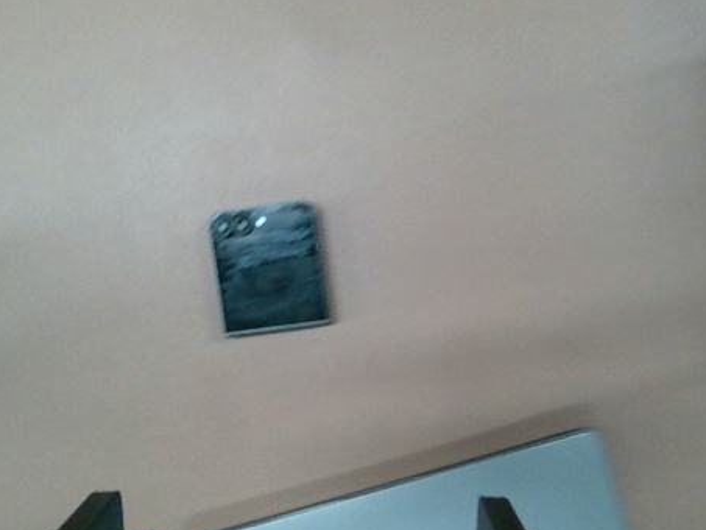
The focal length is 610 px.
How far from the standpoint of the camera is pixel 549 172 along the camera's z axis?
0.41 metres

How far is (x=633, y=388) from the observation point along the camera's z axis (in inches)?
16.26

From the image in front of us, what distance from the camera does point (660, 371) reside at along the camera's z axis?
41.2 centimetres

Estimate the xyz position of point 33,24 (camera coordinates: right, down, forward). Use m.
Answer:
(-0.216, -0.162, 0.408)

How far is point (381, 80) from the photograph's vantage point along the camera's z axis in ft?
1.33

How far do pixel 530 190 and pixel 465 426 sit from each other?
167 mm

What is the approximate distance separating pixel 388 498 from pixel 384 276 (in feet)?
0.51

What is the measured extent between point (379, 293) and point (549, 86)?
0.583ft

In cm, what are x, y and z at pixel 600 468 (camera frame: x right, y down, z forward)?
(17.0, 14.0, 40.7)

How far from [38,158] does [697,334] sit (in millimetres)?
467

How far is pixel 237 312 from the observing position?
40.4 centimetres

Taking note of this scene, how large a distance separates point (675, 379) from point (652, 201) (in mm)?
123

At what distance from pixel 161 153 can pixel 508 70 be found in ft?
0.79

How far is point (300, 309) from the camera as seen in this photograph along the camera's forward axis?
40.3 centimetres

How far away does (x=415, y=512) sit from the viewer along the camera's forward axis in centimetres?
41.3

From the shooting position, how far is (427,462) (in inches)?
16.43

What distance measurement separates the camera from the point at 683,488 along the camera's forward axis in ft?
1.36

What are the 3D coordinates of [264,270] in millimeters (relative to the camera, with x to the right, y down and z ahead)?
(-59, 4, 402)
